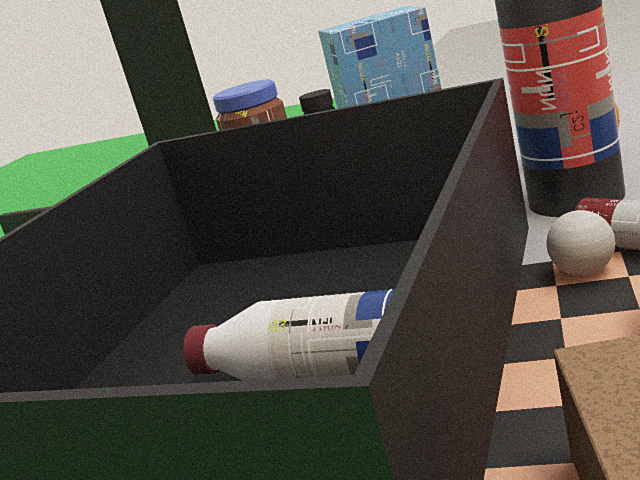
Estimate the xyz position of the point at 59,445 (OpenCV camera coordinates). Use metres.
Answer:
(-0.092, 0.073, 0.279)

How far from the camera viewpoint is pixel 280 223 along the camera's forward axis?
0.674 meters

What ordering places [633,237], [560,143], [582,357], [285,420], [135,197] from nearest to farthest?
[285,420] < [582,357] < [633,237] < [560,143] < [135,197]

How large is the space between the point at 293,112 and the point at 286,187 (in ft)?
14.916

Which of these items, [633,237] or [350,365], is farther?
[633,237]

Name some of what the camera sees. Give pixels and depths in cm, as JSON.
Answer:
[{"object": "ball", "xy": [580, 243], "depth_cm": 49.4}]

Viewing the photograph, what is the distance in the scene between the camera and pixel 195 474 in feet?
0.868

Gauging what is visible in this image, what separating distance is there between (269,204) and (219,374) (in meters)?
0.198

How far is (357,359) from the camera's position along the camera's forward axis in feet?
1.395

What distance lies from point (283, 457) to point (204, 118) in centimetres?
327.4

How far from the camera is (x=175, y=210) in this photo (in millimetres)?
691

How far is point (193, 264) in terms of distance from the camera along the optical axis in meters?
0.708

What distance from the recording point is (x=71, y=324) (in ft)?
1.802

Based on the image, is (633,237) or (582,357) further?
(633,237)

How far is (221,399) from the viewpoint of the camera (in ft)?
0.812

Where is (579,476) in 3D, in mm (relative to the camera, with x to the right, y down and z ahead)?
(112, 102, 340)

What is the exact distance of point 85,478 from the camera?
282 mm

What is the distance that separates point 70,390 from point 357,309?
19.1cm
